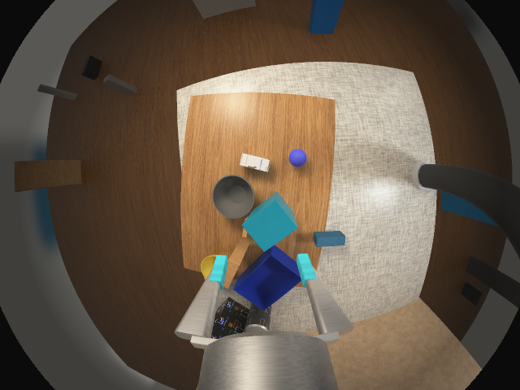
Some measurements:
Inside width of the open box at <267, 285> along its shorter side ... 10 cm
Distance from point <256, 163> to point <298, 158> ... 10 cm
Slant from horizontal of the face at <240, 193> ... 1°
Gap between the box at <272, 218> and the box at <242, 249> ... 4 cm
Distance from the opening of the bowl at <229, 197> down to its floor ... 5 cm
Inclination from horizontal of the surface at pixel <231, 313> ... 90°
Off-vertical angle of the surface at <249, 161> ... 90°
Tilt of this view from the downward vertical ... 9°
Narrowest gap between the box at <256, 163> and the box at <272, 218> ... 5 cm
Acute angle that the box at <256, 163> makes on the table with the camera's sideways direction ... 14°
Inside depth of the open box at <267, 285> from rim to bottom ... 7 cm
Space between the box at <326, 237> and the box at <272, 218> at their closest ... 8 cm
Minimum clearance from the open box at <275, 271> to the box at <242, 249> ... 4 cm
